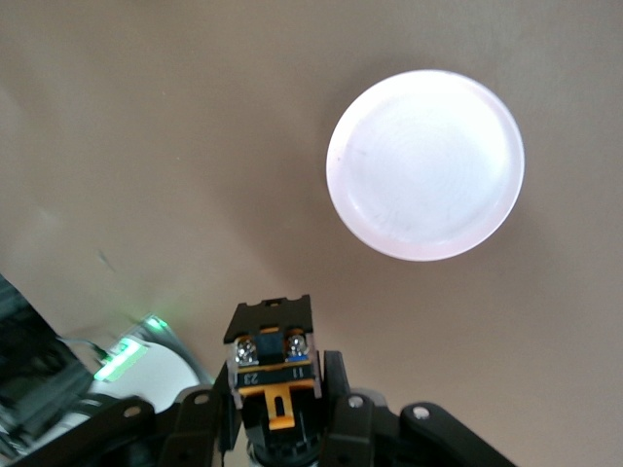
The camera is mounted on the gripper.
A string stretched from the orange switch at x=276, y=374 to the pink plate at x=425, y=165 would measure 0.304 metres.
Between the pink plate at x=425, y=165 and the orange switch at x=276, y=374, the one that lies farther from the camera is the pink plate.
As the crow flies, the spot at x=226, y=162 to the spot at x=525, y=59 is 0.322 metres.
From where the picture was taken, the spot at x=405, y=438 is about 0.105 metres away.
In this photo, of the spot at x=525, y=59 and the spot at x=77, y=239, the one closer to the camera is the spot at x=525, y=59.
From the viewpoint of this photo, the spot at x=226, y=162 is 0.454 metres away.
